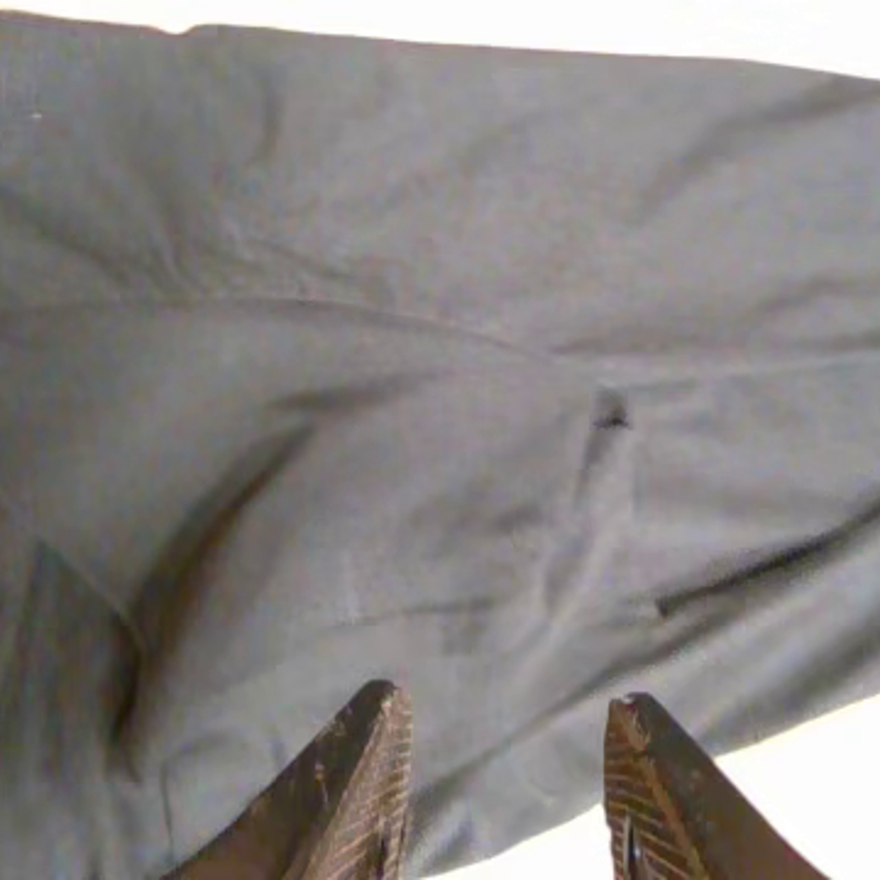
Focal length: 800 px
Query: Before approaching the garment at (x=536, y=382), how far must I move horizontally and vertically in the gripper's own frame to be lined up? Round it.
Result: Right: 1 centimeter, then down: 3 centimeters.
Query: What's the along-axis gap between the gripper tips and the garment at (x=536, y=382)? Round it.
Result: 17 centimeters.
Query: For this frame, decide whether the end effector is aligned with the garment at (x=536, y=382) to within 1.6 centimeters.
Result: No.
